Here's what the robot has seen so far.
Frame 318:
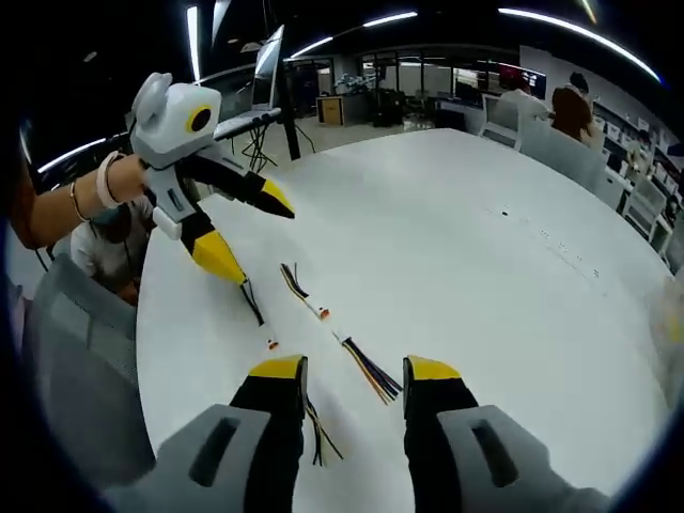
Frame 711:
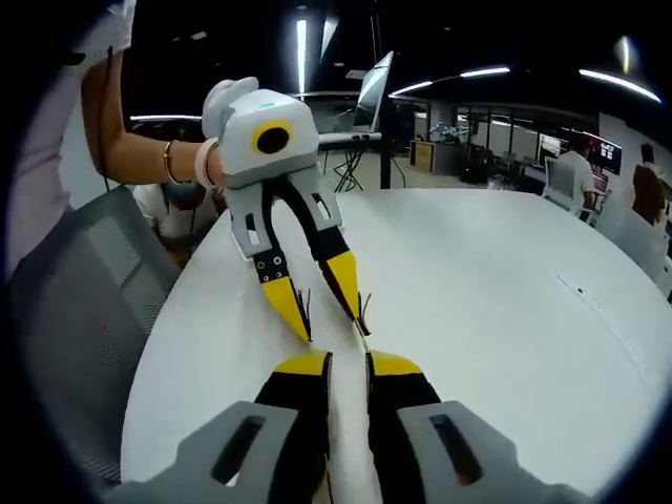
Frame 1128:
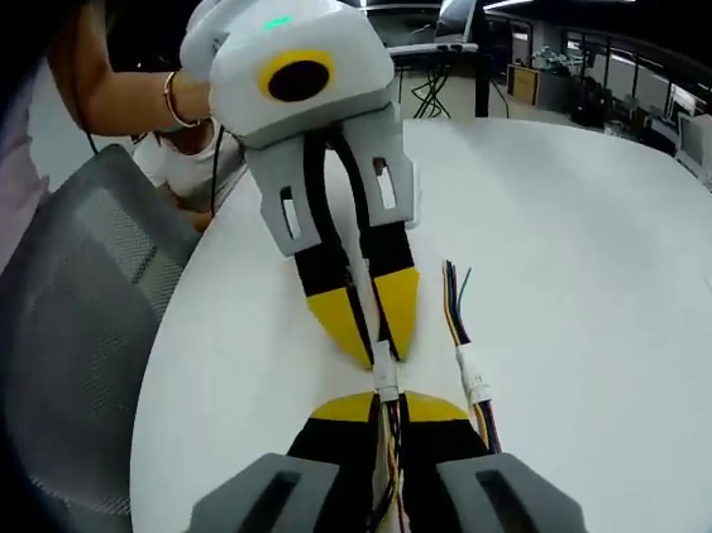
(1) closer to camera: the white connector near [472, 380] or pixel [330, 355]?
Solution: the white connector near [472, 380]
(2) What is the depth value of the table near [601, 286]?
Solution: 135 mm
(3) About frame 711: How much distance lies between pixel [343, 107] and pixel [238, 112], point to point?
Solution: 5848 mm
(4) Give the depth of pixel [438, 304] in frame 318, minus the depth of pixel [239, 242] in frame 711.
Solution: 61 mm
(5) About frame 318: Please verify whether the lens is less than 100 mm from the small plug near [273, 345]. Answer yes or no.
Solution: no
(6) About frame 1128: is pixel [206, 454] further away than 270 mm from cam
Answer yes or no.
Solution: no
